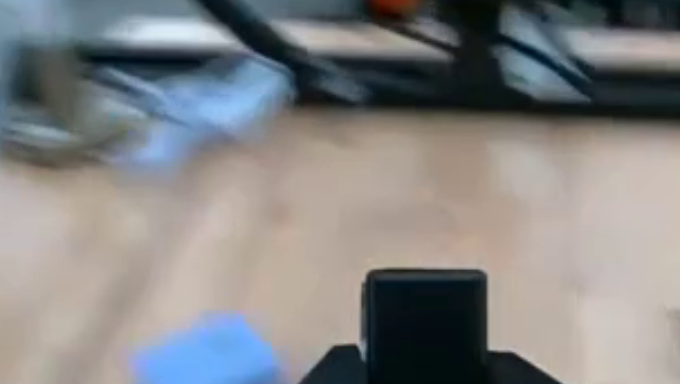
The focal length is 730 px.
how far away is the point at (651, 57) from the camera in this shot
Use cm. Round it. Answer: 63 cm
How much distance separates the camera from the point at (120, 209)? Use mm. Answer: 479 mm
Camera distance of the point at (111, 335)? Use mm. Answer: 377 mm
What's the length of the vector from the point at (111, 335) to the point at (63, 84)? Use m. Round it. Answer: 0.23 m
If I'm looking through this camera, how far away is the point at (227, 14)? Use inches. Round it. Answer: 22 in
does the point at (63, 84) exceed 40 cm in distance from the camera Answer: Yes
